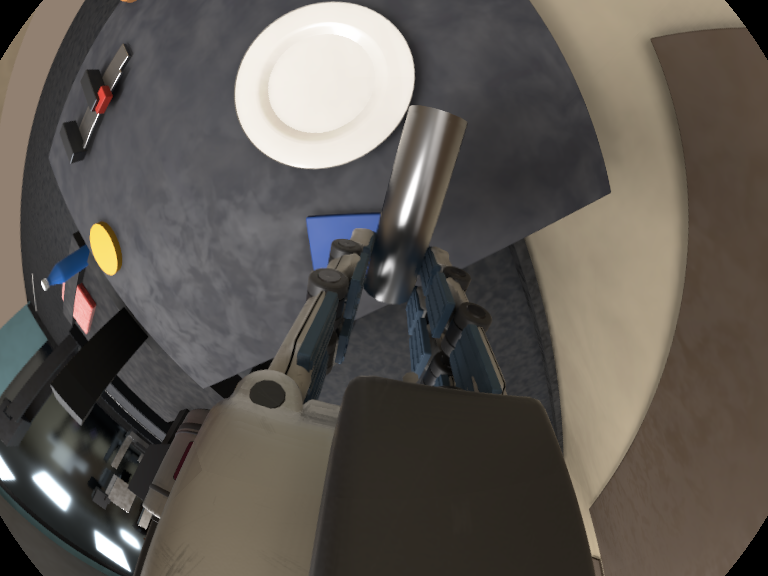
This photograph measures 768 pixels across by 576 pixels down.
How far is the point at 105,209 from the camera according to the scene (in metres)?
0.234

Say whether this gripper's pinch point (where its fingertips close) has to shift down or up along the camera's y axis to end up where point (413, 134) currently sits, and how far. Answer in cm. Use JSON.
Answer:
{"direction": "up", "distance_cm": 7.5}

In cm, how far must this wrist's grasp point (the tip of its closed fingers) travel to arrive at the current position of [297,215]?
14.7

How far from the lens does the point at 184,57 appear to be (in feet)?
0.494

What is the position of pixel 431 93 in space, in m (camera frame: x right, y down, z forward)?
(0.040, -0.164, 0.183)

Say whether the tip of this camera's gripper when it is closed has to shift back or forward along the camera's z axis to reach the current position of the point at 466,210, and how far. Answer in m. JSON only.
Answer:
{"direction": "forward", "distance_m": 0.085}

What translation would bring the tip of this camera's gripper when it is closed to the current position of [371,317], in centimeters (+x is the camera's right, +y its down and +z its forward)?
(-6.3, 13.9, 111.8)

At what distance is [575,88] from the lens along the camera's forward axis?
15.9 centimetres

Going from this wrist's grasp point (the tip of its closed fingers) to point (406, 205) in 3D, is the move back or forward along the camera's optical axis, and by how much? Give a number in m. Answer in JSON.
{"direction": "back", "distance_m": 0.019}

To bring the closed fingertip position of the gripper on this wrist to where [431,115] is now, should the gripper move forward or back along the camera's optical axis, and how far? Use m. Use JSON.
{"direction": "back", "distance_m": 0.042}

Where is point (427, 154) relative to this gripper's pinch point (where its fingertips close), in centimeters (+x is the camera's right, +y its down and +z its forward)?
(1.7, -6.5, -3.3)

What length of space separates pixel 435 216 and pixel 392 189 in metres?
0.027

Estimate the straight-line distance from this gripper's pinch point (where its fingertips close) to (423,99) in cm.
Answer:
16.6

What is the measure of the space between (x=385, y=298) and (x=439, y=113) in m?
0.105

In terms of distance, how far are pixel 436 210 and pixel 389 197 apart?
2.6cm

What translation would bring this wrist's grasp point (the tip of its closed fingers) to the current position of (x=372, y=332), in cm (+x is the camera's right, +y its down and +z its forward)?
(-6.1, 21.9, 116.4)

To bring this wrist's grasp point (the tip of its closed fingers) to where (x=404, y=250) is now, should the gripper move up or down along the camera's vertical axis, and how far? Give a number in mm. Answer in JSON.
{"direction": "up", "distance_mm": 21}

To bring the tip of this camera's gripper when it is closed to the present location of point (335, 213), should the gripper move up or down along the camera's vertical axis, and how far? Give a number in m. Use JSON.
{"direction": "up", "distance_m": 0.070}

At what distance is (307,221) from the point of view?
0.239 meters

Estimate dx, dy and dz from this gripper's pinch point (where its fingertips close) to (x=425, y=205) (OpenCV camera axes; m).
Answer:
(0.017, -0.042, -0.019)
